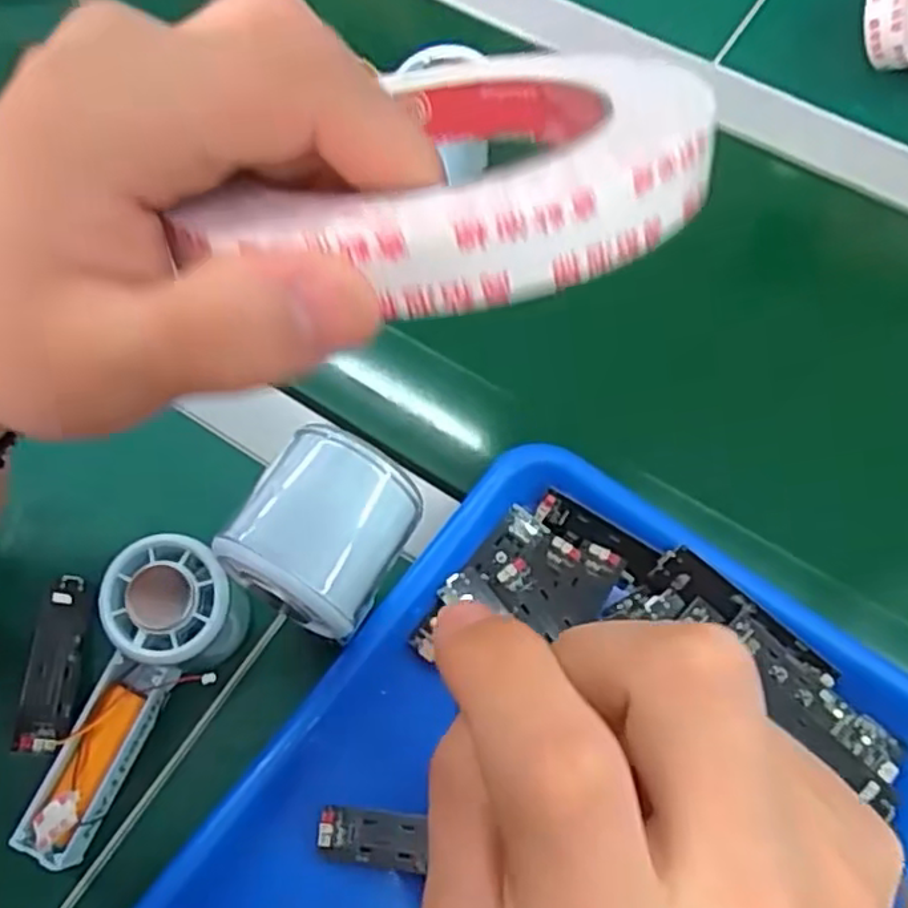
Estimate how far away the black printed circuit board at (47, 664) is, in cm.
38.5
